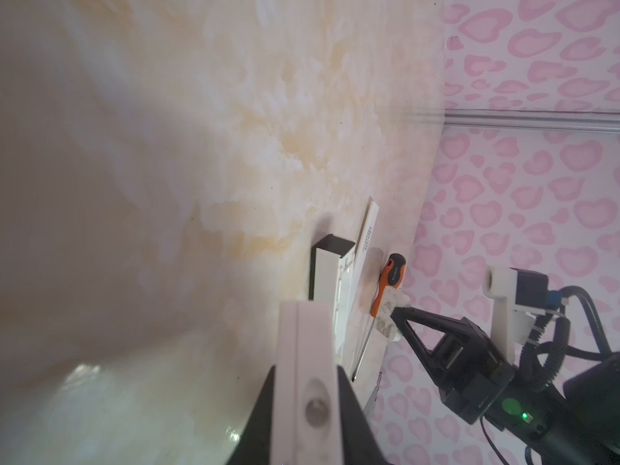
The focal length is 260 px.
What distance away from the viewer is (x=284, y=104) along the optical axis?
12.5 centimetres

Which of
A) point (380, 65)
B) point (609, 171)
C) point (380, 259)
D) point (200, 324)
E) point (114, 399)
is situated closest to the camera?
point (114, 399)

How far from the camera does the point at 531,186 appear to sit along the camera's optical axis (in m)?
0.667

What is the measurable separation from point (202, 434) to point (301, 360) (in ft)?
0.323

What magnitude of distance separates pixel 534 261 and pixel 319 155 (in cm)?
74.9

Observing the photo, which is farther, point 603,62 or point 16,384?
point 603,62

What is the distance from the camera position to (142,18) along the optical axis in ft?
0.222

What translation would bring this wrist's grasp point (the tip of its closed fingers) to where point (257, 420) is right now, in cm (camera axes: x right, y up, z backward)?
(-1.0, 1.0, 3.3)

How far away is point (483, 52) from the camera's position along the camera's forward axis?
504 millimetres

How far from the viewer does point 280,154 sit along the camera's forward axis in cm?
13.0

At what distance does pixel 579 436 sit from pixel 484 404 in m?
0.080

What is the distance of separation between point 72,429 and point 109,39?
101 millimetres

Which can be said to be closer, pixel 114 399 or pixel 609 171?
pixel 114 399

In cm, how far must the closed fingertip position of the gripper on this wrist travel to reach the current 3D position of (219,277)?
5.3

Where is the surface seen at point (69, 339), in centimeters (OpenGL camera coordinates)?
(-6.6, -2.7, -6.9)

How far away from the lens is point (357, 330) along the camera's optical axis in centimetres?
36.5

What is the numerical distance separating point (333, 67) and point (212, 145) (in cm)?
10.0

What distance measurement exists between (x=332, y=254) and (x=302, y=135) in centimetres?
7.4

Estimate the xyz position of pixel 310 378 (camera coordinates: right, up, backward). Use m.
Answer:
(0.000, -0.035, -0.067)

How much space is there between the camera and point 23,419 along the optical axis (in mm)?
64

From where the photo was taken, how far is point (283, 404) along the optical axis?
0.062 m

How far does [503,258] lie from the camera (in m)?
0.687

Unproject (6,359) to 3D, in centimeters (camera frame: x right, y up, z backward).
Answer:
(-7.1, -2.8, -5.9)

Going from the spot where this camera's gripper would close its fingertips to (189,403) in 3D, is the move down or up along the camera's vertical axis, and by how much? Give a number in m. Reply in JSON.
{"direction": "down", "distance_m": 0.020}

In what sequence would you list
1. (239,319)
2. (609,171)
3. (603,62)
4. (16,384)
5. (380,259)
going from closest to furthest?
(16,384) < (239,319) < (380,259) < (603,62) < (609,171)

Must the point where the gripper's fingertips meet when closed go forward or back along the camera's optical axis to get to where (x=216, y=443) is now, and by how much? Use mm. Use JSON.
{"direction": "forward", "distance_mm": 45}

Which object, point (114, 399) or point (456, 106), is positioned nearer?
point (114, 399)
